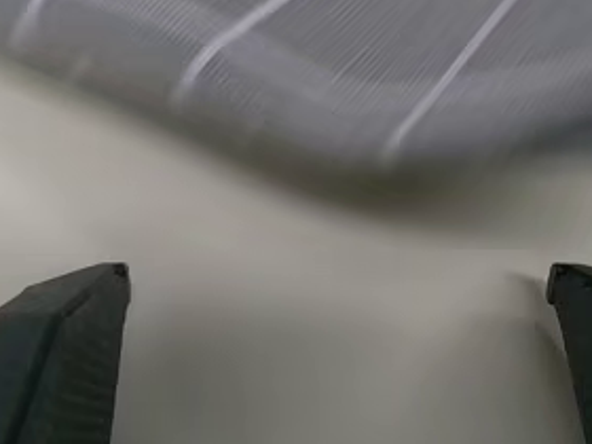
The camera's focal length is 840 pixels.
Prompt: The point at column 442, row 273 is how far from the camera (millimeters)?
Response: 109

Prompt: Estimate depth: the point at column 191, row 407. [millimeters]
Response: 98

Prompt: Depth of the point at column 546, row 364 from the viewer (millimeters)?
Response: 103

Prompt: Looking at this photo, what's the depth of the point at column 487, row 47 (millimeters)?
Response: 114

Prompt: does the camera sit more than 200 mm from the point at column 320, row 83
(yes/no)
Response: no

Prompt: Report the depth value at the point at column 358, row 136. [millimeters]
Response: 107

